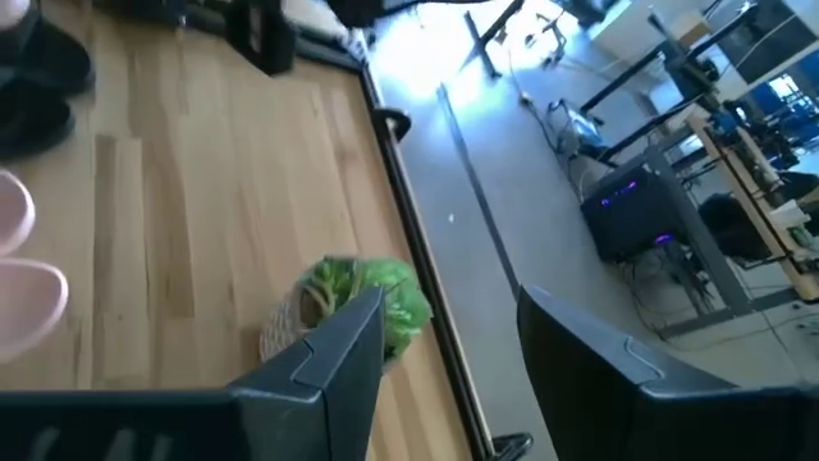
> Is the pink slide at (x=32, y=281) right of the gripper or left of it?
Left.
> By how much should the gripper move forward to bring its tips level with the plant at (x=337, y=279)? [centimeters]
26.6 centimeters.
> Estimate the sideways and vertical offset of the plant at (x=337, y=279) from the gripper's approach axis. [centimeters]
Left: 8.9 centimeters, down: 13.1 centimeters.
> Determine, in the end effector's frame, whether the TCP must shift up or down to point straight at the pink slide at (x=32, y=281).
Down.
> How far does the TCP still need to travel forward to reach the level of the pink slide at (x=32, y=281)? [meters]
0.228 meters.
